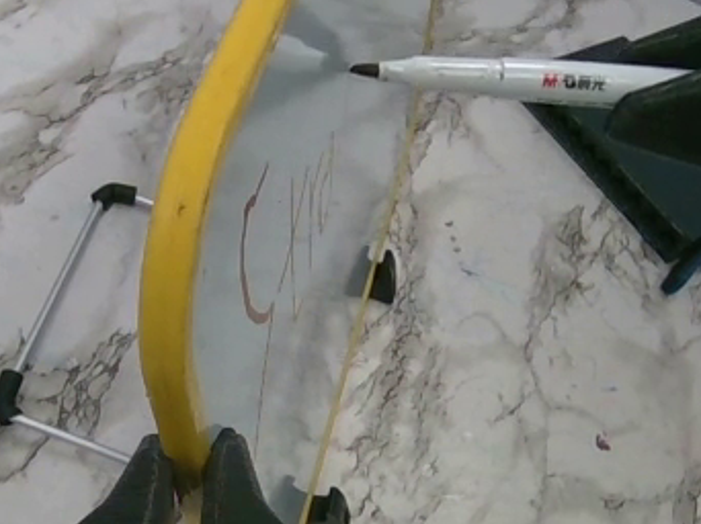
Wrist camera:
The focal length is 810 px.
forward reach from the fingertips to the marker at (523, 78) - 9cm
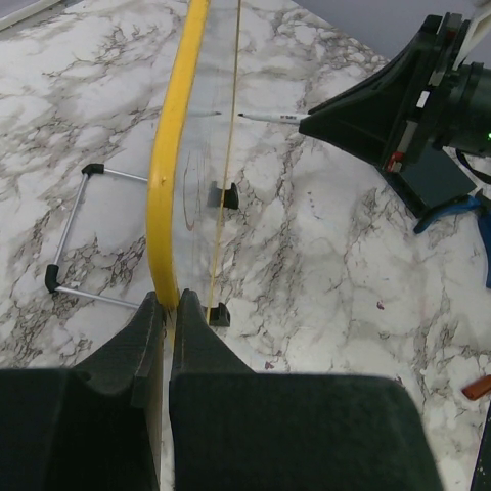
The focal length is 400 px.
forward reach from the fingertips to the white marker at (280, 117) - 26cm
